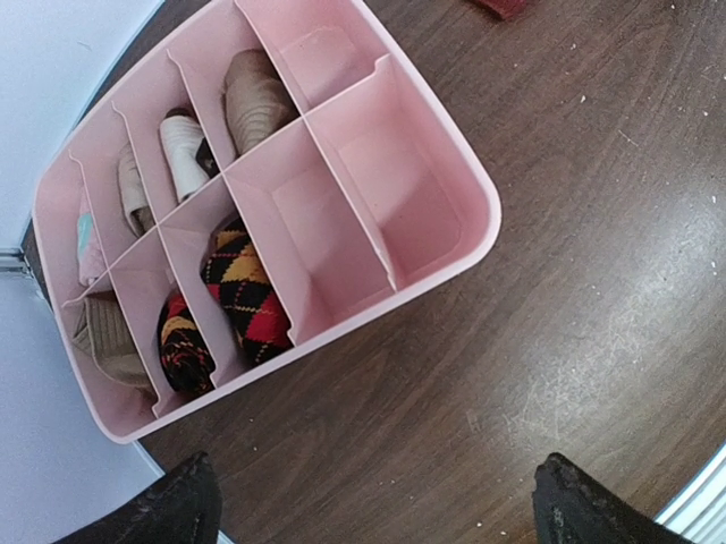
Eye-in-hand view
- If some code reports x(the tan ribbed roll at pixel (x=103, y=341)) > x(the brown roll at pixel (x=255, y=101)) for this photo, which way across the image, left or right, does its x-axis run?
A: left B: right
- A
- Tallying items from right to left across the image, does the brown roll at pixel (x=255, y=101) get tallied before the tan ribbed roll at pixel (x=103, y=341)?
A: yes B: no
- A
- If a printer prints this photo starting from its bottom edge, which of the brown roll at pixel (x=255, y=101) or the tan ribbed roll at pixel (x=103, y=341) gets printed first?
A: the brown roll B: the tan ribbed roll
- B
